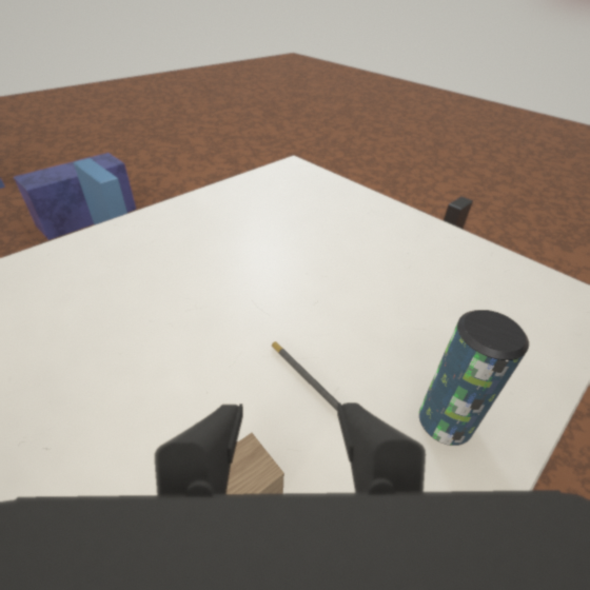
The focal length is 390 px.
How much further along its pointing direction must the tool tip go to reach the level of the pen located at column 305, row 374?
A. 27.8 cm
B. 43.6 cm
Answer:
A
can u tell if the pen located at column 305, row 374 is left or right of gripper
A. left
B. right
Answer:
B
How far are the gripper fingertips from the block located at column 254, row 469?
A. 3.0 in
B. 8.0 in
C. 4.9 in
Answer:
B
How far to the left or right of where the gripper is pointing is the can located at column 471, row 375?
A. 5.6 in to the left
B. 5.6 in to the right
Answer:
B
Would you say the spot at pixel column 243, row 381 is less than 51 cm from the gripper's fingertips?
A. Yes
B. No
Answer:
A
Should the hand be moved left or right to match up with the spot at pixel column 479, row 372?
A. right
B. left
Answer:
A
